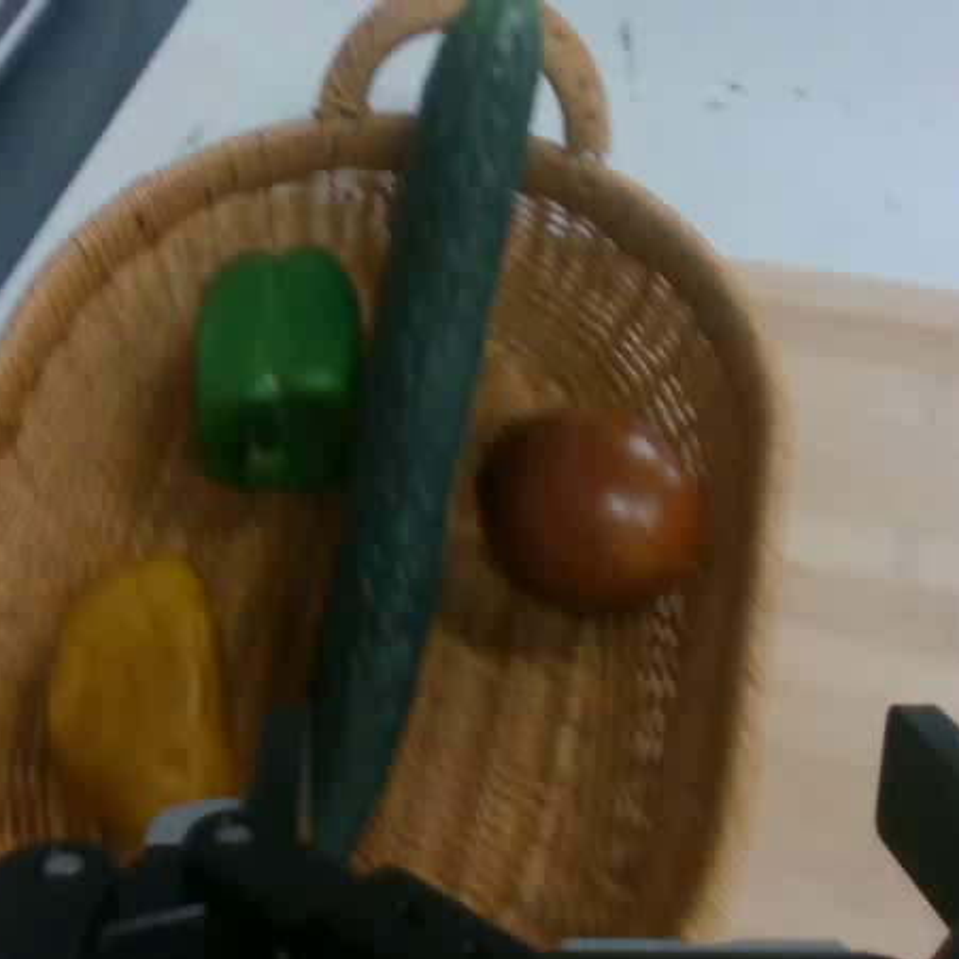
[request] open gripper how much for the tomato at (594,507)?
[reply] A gripper closing on the tomato at (594,507) needs an opening of about 0.071 m.
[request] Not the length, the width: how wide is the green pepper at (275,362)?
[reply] The green pepper at (275,362) is roughly 0.057 m across.
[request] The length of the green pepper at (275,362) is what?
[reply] The longest visible dimension of the green pepper at (275,362) is 0.084 m.
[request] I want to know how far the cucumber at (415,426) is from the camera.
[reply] In this image, the depth of the cucumber at (415,426) is roughly 0.408 m.
